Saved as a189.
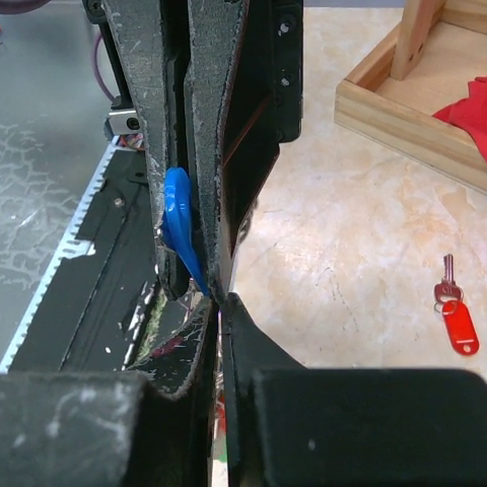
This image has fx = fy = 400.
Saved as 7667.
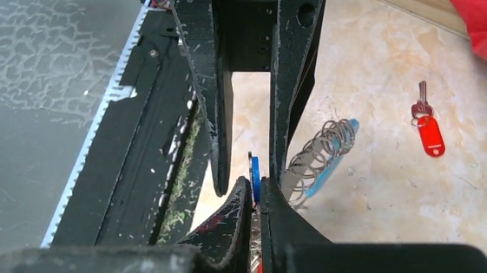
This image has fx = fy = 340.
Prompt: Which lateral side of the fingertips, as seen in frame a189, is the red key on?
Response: Right.

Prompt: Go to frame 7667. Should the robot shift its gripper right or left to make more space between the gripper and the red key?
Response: Left.

